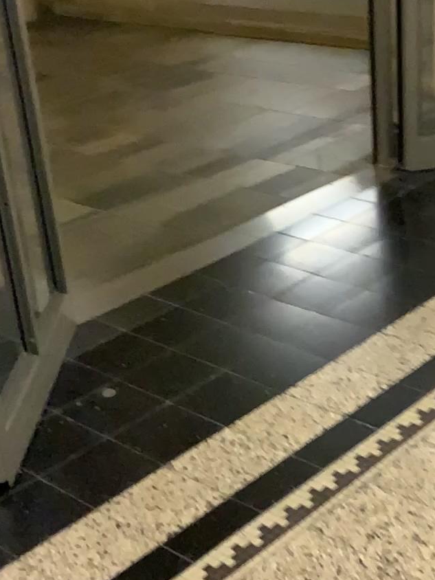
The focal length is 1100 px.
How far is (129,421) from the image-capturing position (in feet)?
8.75

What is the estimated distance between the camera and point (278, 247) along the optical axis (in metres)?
3.59

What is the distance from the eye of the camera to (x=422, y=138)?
4.30 meters

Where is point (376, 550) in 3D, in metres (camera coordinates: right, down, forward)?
(0.31, 0.51, 2.12)

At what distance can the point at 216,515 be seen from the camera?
2291 mm

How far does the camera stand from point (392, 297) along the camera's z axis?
315cm

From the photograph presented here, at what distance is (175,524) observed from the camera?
228 centimetres

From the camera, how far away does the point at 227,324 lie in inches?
122

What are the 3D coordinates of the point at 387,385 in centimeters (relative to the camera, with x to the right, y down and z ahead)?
(42, 24, 270)

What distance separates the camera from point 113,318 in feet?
10.5

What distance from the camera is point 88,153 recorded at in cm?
472
